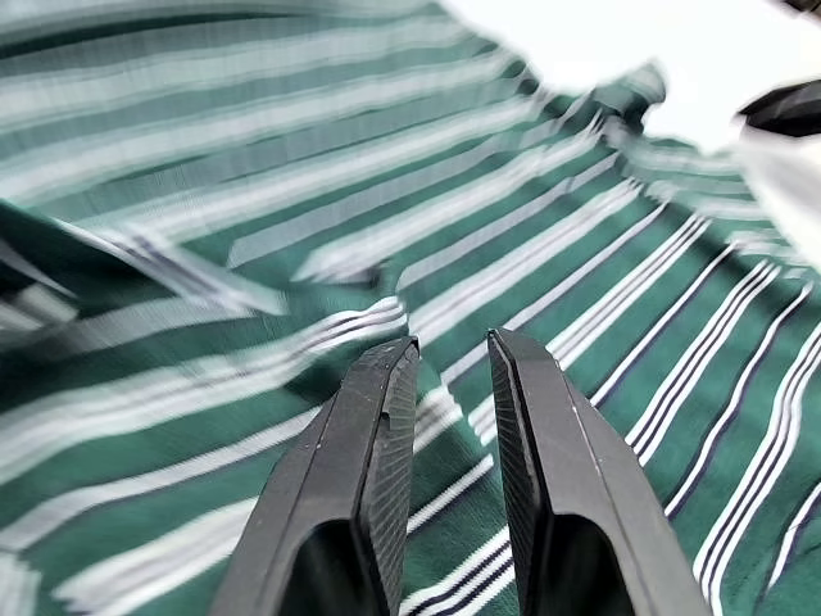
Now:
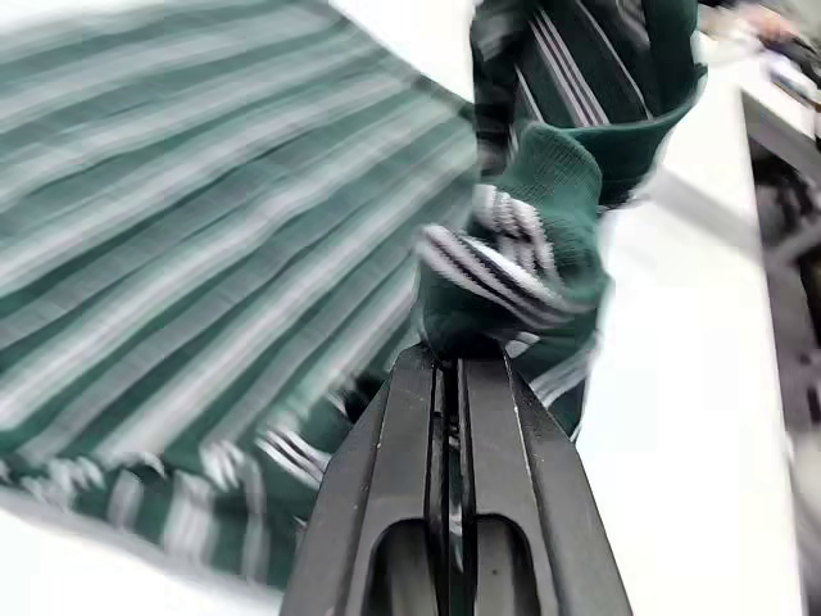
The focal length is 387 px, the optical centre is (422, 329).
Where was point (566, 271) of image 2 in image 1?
moved
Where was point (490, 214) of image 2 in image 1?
moved
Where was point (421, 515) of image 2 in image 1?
on the gripper
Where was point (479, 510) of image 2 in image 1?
on the gripper
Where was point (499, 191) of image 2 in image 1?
moved
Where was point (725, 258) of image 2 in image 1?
out of view
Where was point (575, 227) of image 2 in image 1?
moved
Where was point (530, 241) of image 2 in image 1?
moved
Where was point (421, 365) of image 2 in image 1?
on the gripper
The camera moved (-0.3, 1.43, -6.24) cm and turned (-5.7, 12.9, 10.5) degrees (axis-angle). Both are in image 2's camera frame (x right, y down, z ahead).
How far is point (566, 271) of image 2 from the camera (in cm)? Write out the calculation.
Same point in image 1: it moved, so can't triangulate
Estimated depth ~ 7.1 cm
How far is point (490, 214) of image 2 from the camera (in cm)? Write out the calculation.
Same point in image 1: it moved, so can't triangulate
Estimated depth ~ 7.6 cm
